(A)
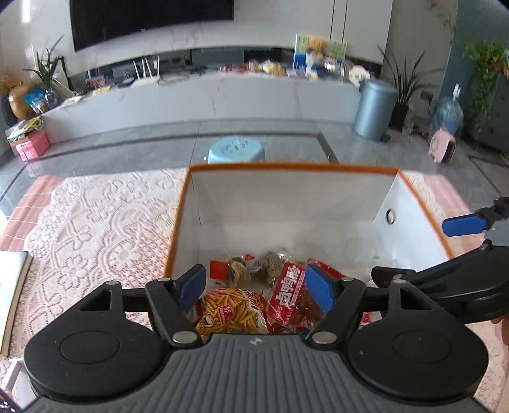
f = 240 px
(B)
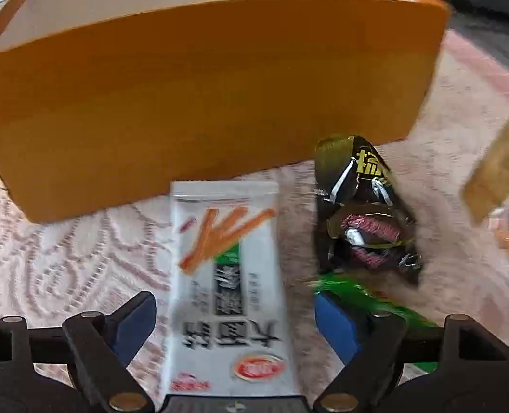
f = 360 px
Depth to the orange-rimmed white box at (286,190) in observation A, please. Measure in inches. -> 12.2 in.
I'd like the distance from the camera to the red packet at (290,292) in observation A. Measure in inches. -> 9.1 in.
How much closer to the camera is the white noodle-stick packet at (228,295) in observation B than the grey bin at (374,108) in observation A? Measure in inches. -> 44.1 in.
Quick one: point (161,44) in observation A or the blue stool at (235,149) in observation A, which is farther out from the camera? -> Point (161,44) in observation A.
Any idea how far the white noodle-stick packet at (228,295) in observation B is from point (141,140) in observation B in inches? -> 3.6 in.
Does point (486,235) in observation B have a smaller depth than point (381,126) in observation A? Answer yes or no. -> Yes.
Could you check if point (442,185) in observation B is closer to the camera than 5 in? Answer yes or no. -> No.
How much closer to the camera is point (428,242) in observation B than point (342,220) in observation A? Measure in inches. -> 6.3 in.
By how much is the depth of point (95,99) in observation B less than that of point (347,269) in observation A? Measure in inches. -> 6.1 in.
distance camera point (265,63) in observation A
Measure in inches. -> 55.6 in.
